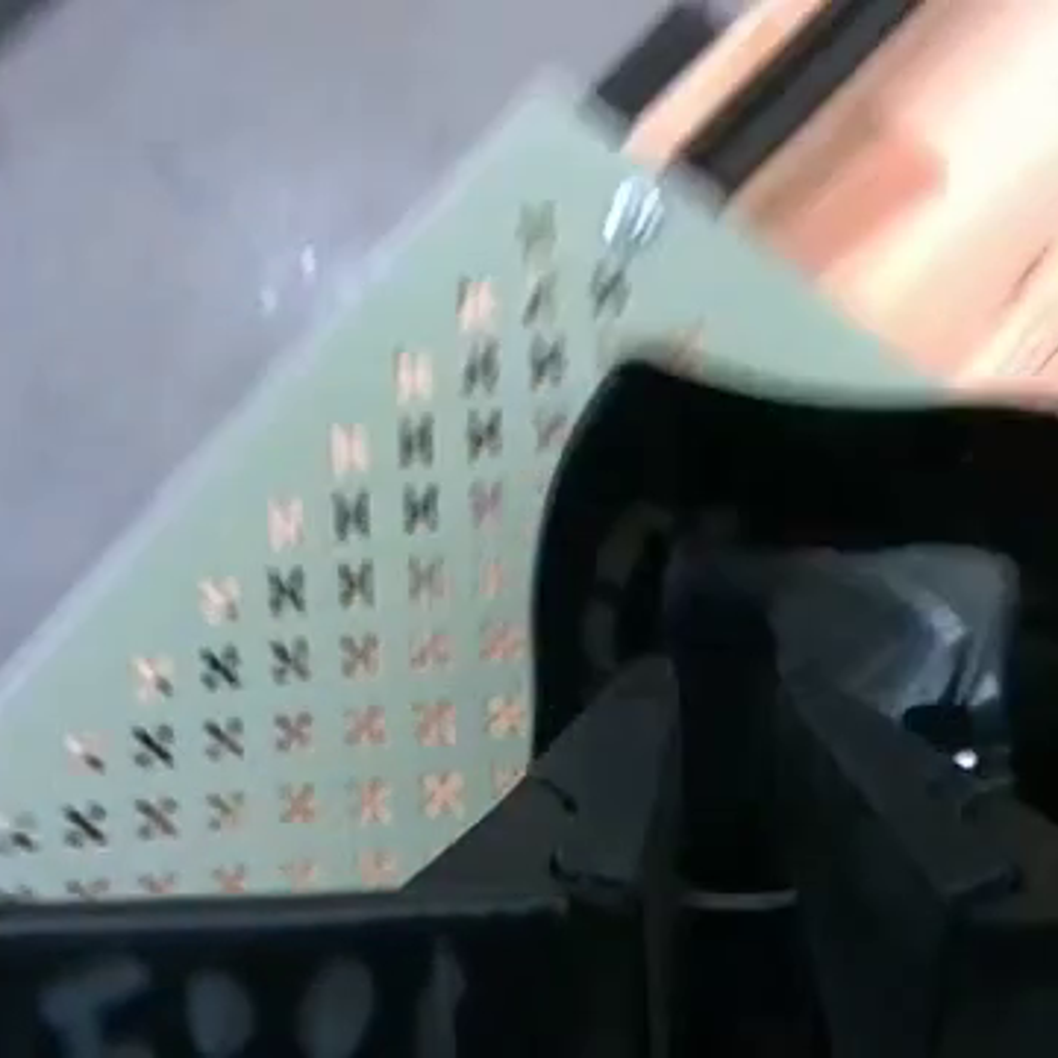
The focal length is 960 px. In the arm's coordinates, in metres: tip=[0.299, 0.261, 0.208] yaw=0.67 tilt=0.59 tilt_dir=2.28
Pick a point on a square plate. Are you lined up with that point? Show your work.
Square plate: at (883, 648)
Spot straight below the gripper: (703, 746)
Error right in the image ≈ 0.021 m
Error up in the image ≈ 0.009 m
Image right, in the arm's axes = (cos(yaw), sin(yaw)) = (cos(0.67), sin(0.67)) = (0.784, 0.621)
Image up, in the arm's axes = (-sin(yaw), cos(yaw)) = (-0.621, 0.784)
Move = error right × image right + error up × image up = 0.021 × (0.784, 0.621) + 0.009 × (-0.621, 0.784) = (0.011, 0.020) m
New position = tip + move = (0.299, 0.261) + (0.011, 0.020) = (0.310, 0.281) m
Length of the move = √(0.011² + 0.020²) = 0.023 m
Lined up (within 0.02 m)? 0.023 ≥ 0.02, so no
